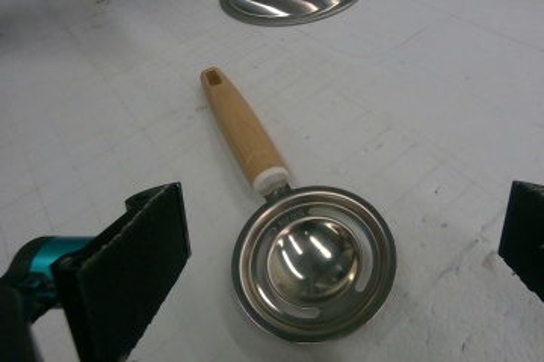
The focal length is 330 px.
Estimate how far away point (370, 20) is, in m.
0.28
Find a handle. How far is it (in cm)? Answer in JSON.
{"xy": [257, 157], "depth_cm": 17.3}
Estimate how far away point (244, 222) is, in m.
0.17
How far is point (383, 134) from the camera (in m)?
0.20
